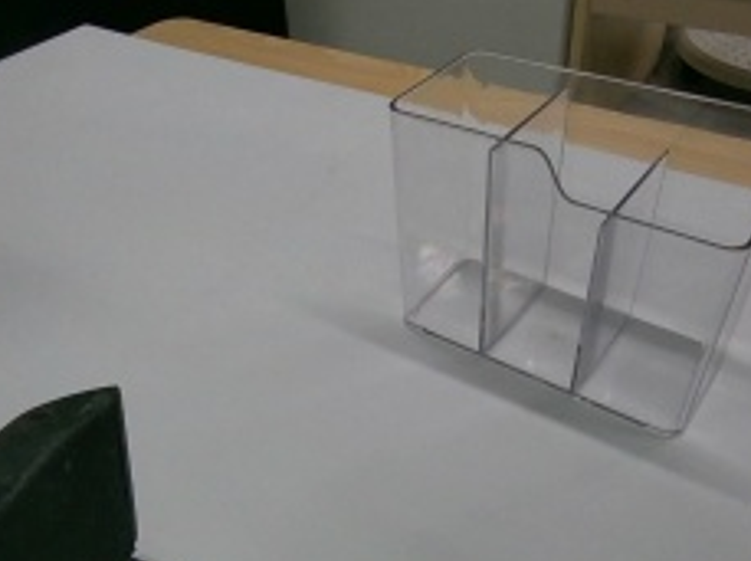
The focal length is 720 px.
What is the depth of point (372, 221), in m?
0.380
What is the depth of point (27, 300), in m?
0.349
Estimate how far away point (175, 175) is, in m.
0.431
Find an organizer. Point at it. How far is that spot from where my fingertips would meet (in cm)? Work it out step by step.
Where the fingertips would meet: pixel (441, 411), depth ≈ 11.2 cm
Organizer: pixel (591, 185), depth ≈ 28.2 cm
Ahead = object depth − fingertip depth = 28.2 − 11.2 = 17.0 cm
Right of the fingertips ≈ 7.3 cm
Down from the fingertips ≈ -8.0 cm
Total distance = √(ahead² + right² + down²) = √(17.0² + 7.3² + (-8.0)²) = 20.2 cm
